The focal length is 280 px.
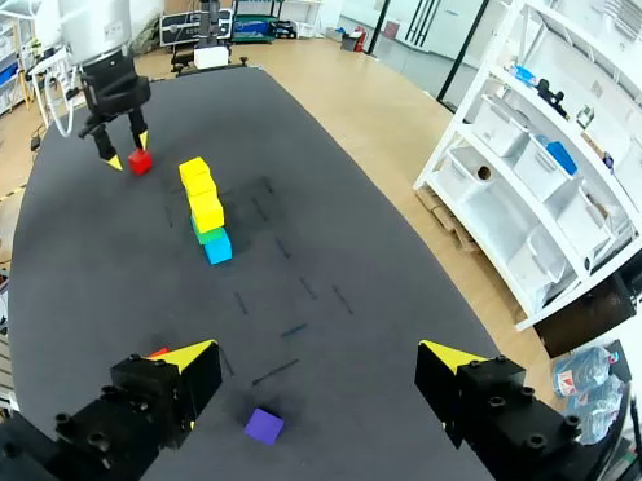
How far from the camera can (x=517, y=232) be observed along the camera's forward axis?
140.8cm

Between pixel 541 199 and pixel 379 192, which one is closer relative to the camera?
pixel 379 192

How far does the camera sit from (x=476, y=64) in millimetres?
2190

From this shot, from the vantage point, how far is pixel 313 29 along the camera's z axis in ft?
10.040

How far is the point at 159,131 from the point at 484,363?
61.8cm

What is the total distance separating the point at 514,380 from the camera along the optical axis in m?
0.059

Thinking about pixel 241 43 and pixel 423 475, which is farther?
pixel 241 43

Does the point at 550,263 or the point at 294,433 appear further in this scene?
the point at 550,263

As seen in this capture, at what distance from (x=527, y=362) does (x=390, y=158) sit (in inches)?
62.90

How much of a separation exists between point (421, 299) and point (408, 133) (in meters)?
2.071

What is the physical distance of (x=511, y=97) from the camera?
1213mm

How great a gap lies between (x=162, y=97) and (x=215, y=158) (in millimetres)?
325

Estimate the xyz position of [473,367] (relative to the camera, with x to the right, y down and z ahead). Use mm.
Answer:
(48, 40, 71)

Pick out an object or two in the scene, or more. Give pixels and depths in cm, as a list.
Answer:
- purple cube (264, 426): 21.2 cm

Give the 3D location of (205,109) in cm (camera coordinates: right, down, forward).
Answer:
(-26.6, -30.3, 53.6)

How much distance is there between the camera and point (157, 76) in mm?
2068

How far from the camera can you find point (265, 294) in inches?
12.84

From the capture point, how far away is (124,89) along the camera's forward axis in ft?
0.812
